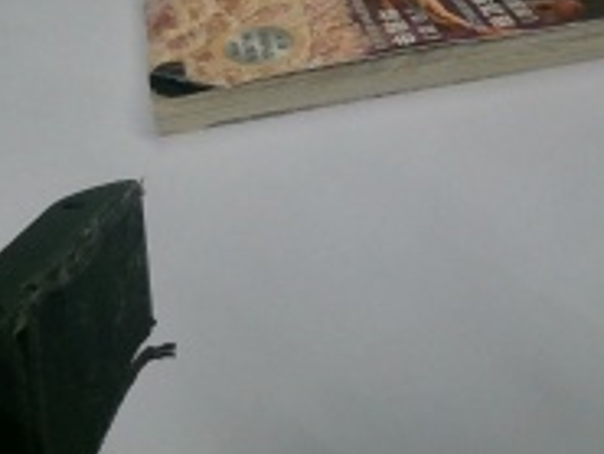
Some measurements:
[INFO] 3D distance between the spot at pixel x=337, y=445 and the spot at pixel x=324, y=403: 1.0 cm
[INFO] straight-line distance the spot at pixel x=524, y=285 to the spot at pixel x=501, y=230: 1.8 cm
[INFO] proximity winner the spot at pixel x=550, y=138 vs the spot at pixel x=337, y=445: the spot at pixel x=337, y=445
